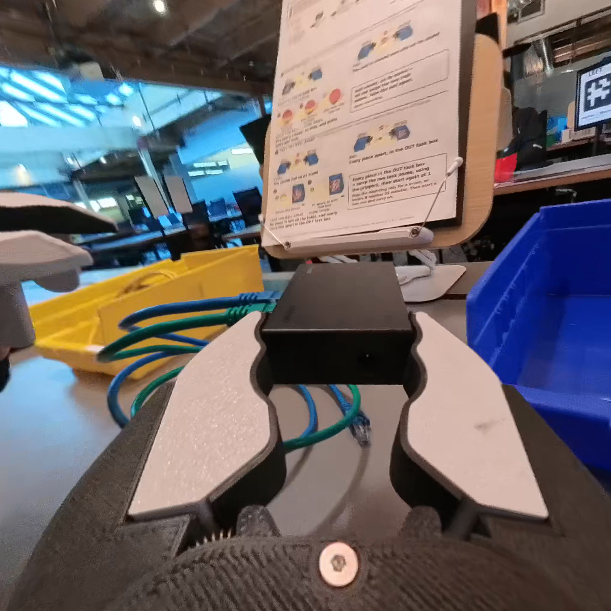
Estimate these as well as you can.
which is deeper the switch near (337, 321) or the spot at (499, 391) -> The switch near (337, 321)
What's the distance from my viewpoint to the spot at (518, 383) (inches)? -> 9.4 in
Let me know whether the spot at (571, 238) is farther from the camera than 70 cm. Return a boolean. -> False
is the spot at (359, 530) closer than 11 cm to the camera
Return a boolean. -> False
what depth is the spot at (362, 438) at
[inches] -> 8.9 in
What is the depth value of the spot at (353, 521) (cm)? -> 17.2 cm
